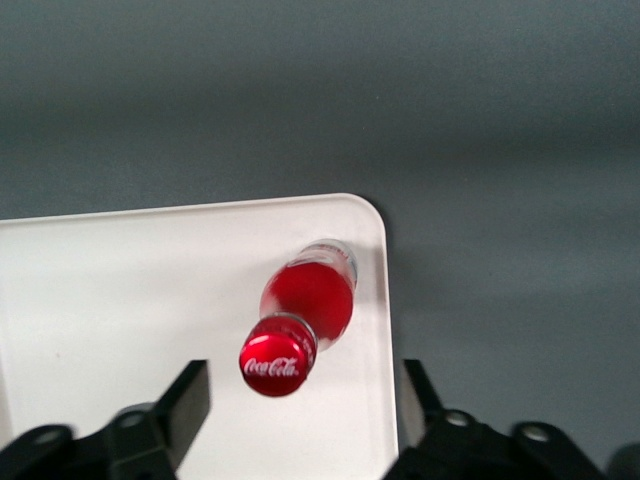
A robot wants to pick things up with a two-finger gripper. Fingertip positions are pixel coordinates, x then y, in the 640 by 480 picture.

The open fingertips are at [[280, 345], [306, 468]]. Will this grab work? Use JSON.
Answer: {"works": false, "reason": "finger_hits_object"}

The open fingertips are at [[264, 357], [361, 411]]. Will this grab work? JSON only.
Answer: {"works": false, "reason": "finger_hits_object"}

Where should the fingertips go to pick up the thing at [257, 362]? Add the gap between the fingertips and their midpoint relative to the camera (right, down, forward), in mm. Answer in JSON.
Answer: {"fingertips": [[237, 310], [337, 359]], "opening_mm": 51, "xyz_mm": [-17, 43, 175]}

